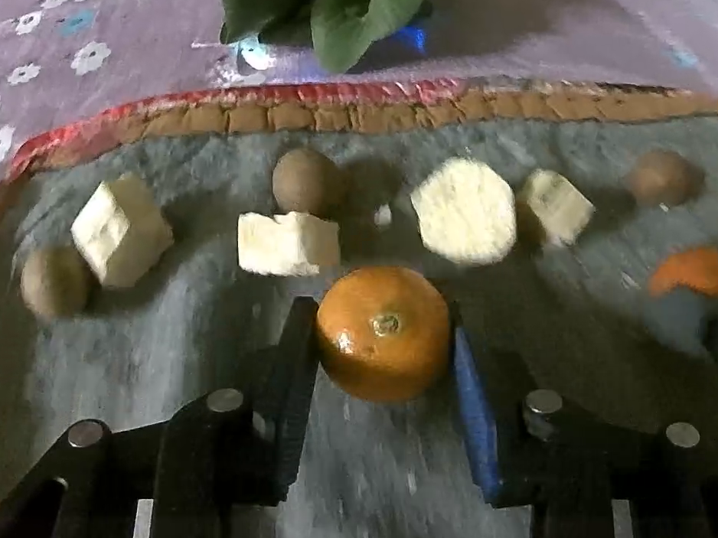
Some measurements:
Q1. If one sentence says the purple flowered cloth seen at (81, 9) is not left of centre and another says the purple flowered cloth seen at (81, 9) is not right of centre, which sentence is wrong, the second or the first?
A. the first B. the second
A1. A.

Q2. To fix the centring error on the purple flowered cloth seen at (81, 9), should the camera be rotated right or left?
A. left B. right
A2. A.

